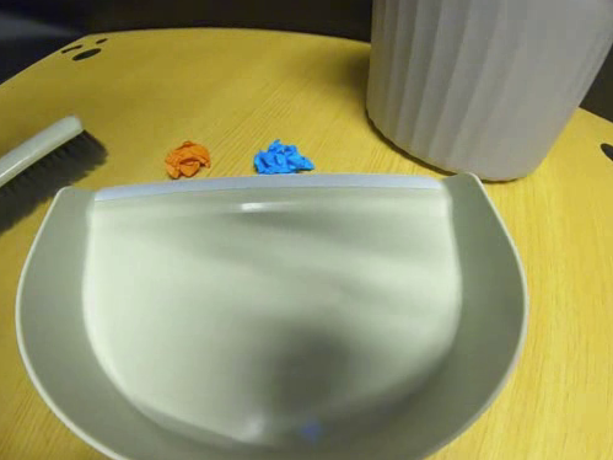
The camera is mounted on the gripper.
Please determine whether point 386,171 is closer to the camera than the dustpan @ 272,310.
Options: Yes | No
No
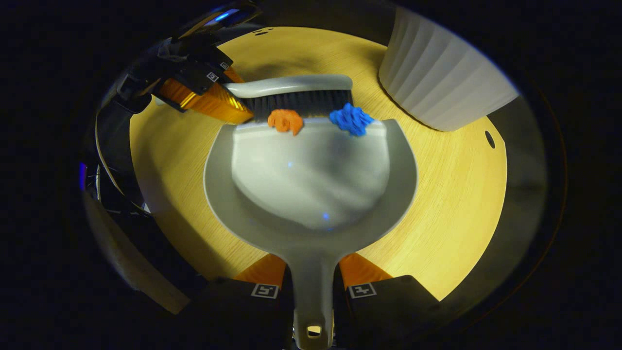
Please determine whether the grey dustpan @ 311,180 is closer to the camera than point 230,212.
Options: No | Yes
No
